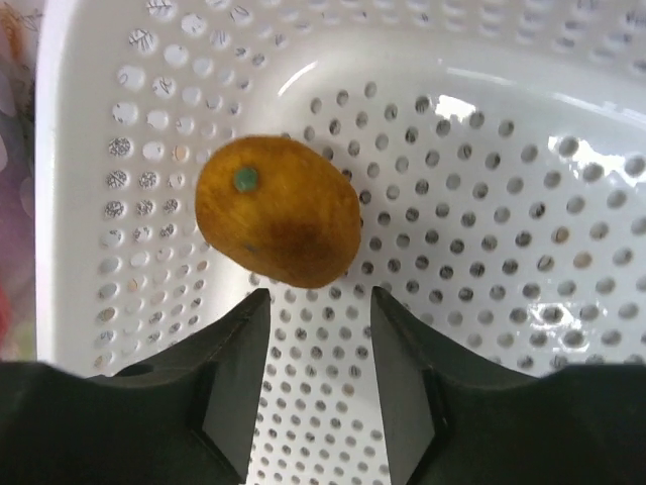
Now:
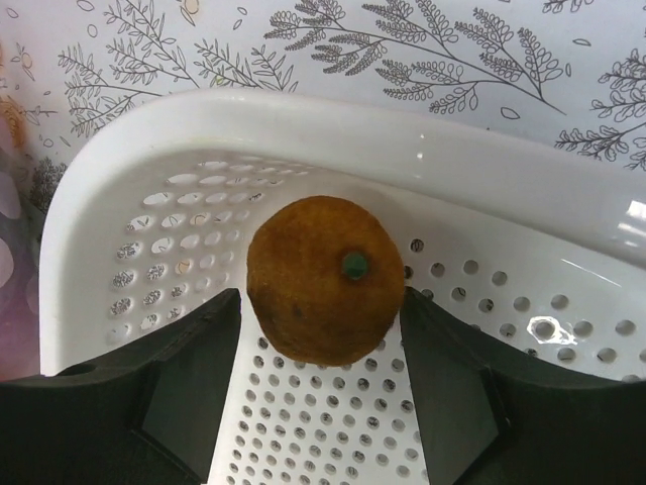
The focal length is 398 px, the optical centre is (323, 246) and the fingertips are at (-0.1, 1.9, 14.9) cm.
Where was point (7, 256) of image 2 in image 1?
[1, 148]
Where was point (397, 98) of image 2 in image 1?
out of view
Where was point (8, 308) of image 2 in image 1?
[1, 202]
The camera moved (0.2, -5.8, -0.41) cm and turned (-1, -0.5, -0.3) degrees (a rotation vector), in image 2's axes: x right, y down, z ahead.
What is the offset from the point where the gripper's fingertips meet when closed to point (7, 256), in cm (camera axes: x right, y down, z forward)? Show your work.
Match in image 1: (1, 148)
Lens distortion: small
Corrected for the turn = (1, 148) rotated by (1, 0.5, 0.3) degrees = (6, 140)
Shift in y = 140 - 256 = -116 px
Pixels from centre = 140 - 246 = -106 px
Depth = (focal length × move down - pixels from centre × move ahead) / shift = (398 × (-5.8) - (-106) × (-0.41)) / (-116) = (-2308.4 - 43.46) / (-116) = -2351.86 / (-116) = 20.3 cm
Right of the camera ≈ -16.4 cm
Down from the camera ≈ 0.5 cm
From the fingertips = (right, down, depth) - fingertips = (-16.4, 0.5, 20.3) - (-0.1, 1.9, 14.9) = (-16.3, -1.4, 5.4) cm
Would closing now pinch that exact spot? no
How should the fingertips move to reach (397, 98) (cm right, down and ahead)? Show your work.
Match in image 1: out of view, so can't triangulate
Estimated depth ≈ 14.5 cm
Right of the camera = (x - centre x) × depth / focal length = (397 - 323) × 14.5 / 398 = 2.7 cm
Down from the camera = (y - centre y) × depth / focal length = (98 - 246) × 14.5 / 398 = -5.4 cm
From the fingertips = (right, down, depth) - fingertips = (2.7, -5.4, 14.5) - (-0.1, 1.9, 14.9) = (2.8, -7.3, -0.4) cm
Would closing now pinch that exact spot? no
